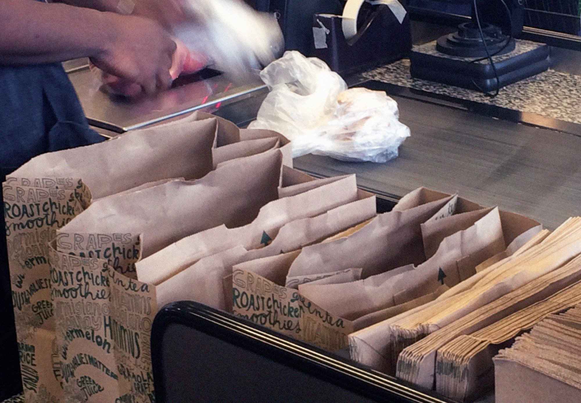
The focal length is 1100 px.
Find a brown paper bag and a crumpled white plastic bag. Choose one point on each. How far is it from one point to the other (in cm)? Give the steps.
Brown paper bag: pixel (173, 211), depth ~ 134.9 cm
Crumpled white plastic bag: pixel (327, 112), depth ~ 189.4 cm
Offset in the image plane ~ 26.5 cm
Depth offset = 189.4 - 134.9 = 54.5 cm
Total distance = sqrt(offset in the image plane**2 + depth offset**2) = sqrt(26.5**2 + 54.5**2) = 60.6 cm
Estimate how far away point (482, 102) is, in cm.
201.4
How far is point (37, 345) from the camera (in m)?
1.410
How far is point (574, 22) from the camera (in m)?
2.201
